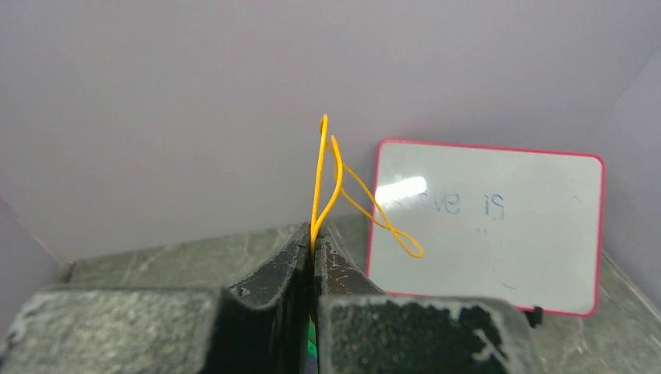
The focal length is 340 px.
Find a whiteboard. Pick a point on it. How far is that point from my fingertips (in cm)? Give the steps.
Where the fingertips would meet: at (315, 228), depth: about 14.9 cm
Whiteboard: at (496, 206), depth: about 63.1 cm
Forward = object depth - fingertip depth = 63.1 - 14.9 = 48.2 cm
Right of the fingertips: about 32.1 cm
Down from the fingertips: about 1.6 cm
Straight-line distance = sqrt(forward^2 + right^2 + down^2) = sqrt(48.2^2 + 32.1^2 + 1.6^2) = 57.9 cm
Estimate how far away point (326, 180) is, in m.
0.700
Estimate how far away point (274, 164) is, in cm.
63.7
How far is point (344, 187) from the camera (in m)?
0.727
